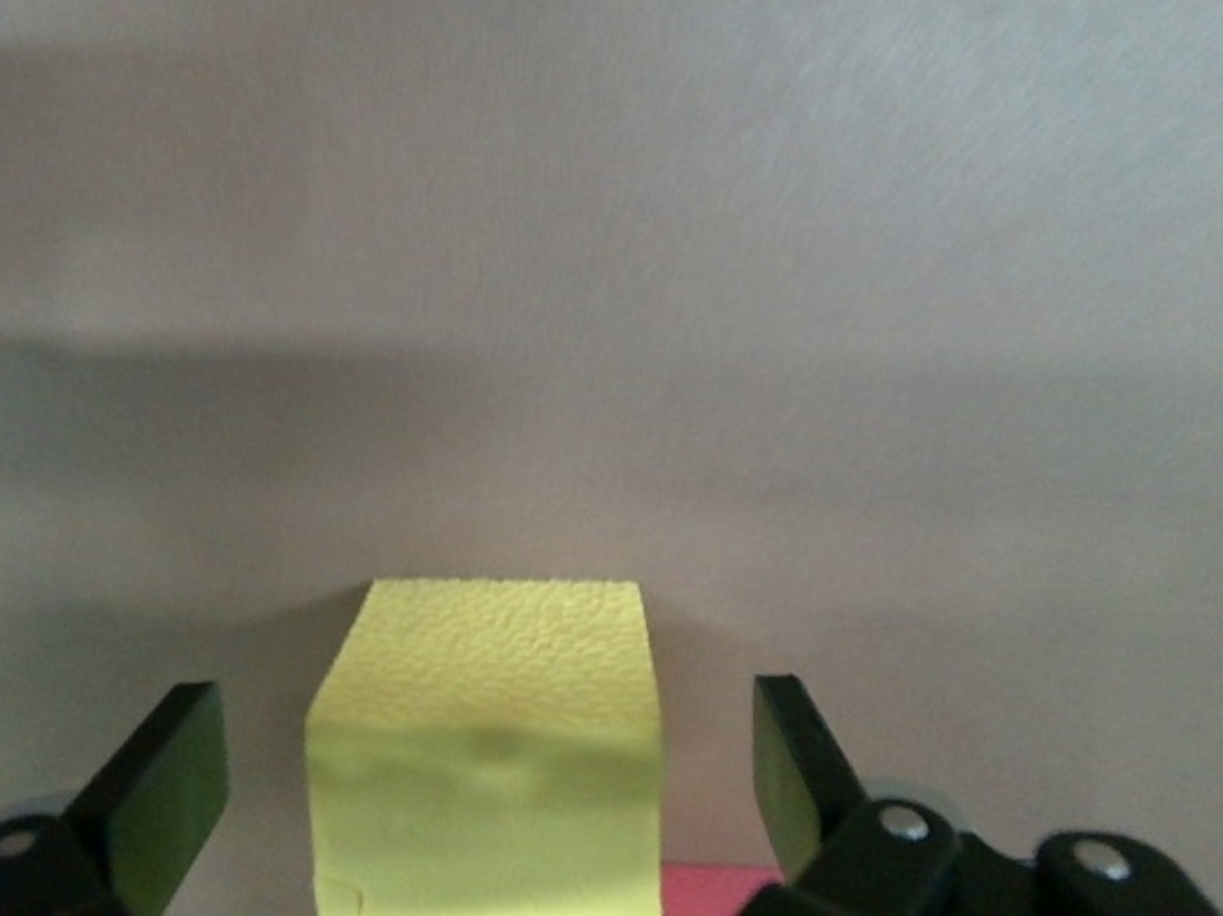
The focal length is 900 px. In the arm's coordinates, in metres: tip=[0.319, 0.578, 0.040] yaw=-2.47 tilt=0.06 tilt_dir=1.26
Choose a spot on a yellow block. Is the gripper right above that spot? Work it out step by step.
Yellow block: pixel (482, 728)
Going straight down, the gripper lands at: (492, 689)
Gap right in the picture ≈ 0.000 m
Gap up in the picture ≈ 0.002 m
Picture right, in the arm's axes = (cos(yaw), sin(yaw)) = (cos(-2.47), sin(-2.47)) = (-0.783, -0.622)
Picture up, in the arm's axes = (-sin(yaw), cos(yaw)) = (0.622, -0.783)
Move = gap right × picture right + gap up × picture up = 0.000 × (-0.783, -0.622) + 0.002 × (0.622, -0.783) = (0.001, -0.002) m
Goal = tip + move = (0.319, 0.578) + (0.001, -0.002) = (0.320, 0.576) m
Distance to move = √(0.001² + (-0.002)²) = 0.002 m
Lined up (within 0.02 m)? 0.002 < 0.02, so yes
